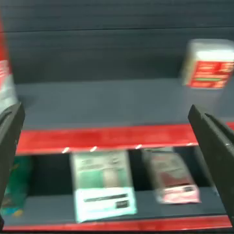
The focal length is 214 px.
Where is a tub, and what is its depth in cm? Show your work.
Pixel: (209, 62)
Endpoints: (211, 88), (213, 39)
Size in the image = sqrt((213 - 211)^2 + (88 - 39)^2) = 49 px
Real size ≈ 9.1 cm
Depth = focal length * real size / size in the image = 214 * 9.1 / 49 = 39.7 cm
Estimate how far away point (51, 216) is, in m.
0.67
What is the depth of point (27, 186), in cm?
73.0
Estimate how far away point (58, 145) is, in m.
0.36
